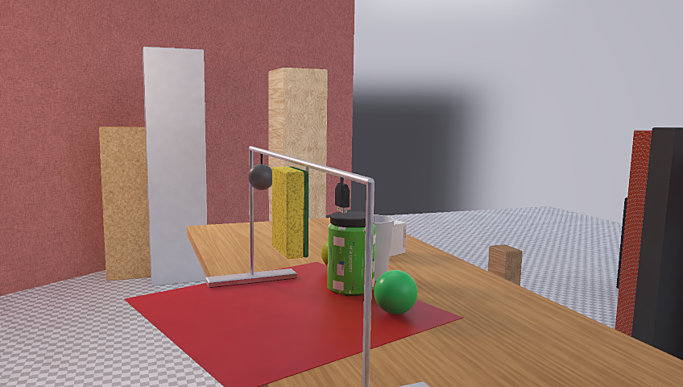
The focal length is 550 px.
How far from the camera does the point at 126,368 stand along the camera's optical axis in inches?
94.49

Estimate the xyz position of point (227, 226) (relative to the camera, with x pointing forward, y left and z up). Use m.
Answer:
(1.462, 0.301, -0.086)

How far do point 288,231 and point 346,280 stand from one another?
24.9 centimetres

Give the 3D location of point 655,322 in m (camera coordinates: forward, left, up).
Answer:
(2.135, -1.211, -0.499)

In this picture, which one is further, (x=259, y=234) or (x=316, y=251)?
(x=259, y=234)

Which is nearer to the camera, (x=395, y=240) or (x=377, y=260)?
(x=377, y=260)

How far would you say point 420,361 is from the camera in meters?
0.690

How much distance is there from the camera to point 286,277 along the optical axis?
100.6 centimetres

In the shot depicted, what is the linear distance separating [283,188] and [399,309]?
0.266 meters

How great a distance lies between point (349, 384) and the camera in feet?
2.069

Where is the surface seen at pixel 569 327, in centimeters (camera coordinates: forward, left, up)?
(80.8, -33.4, -19.6)

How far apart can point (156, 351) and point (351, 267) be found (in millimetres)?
1983

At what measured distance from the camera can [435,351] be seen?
2.367 feet

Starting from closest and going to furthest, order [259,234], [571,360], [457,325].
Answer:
[571,360] < [457,325] < [259,234]

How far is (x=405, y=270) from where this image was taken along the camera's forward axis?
108.3 centimetres

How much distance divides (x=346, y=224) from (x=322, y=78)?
1.706m

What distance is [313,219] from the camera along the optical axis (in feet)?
5.140

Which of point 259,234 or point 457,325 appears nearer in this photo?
point 457,325

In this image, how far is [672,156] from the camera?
203.9cm

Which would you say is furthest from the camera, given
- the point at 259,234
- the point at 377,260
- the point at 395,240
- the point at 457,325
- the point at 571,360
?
the point at 259,234

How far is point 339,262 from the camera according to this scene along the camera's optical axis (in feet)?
3.002

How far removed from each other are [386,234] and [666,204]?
5.127ft

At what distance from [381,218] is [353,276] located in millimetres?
173
